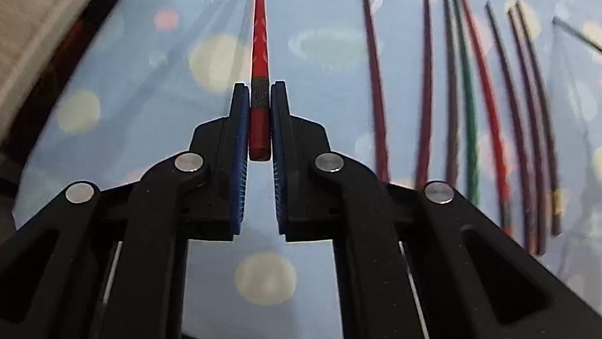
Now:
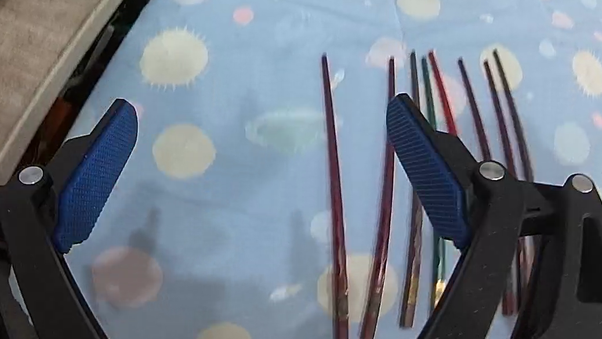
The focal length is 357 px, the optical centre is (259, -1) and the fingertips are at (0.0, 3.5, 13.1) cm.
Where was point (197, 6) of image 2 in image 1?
out of view
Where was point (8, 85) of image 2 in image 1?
out of view
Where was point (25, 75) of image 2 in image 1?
out of view
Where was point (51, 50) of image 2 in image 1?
out of view
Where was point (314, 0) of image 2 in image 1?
out of view
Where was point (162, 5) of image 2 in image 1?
out of view
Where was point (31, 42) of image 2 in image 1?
out of view
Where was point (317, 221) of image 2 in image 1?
[361, 142]
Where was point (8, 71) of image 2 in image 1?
out of view
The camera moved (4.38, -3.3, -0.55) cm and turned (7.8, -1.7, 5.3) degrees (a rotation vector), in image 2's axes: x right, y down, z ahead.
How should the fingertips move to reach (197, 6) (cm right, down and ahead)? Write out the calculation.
Match in image 1: out of view, so can't triangulate
Depth ≈ 35.8 cm
Right of the camera = (x - centre x) · depth / focal length = (197 - 259) · 35.8 / 357 = -6.2 cm
Down from the camera = (y - centre y) · depth / focal length = (6 - (-1)) · 35.8 / 357 = 0.7 cm
From the fingertips = (right, down, depth) - fingertips = (-6.2, 0.7, 35.8) - (0.0, 3.5, 13.1) = (-6.2, -2.8, 22.7) cm
Would the fingertips close on that exact spot? no
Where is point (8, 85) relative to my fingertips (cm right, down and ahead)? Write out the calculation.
Match in image 1: out of view, so can't triangulate
Depth ≈ 20.8 cm
Right of the camera ≈ -18.3 cm
Down from the camera ≈ 6.3 cm
From the fingertips = (right, down, depth) - fingertips = (-18.3, 6.3, 20.8) - (0.0, 3.5, 13.1) = (-18.3, 2.8, 7.7) cm
Would the fingertips close on that exact spot? no
